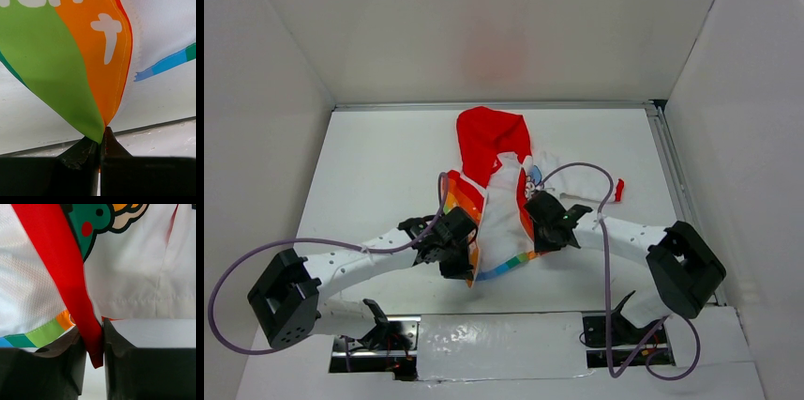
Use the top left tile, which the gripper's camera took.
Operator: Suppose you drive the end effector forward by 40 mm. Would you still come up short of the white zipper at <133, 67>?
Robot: yes
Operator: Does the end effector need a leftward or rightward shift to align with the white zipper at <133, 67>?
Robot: Right.
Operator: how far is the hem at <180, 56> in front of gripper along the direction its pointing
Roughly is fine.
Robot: It's 7 cm.
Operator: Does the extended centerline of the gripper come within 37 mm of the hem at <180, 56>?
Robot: no
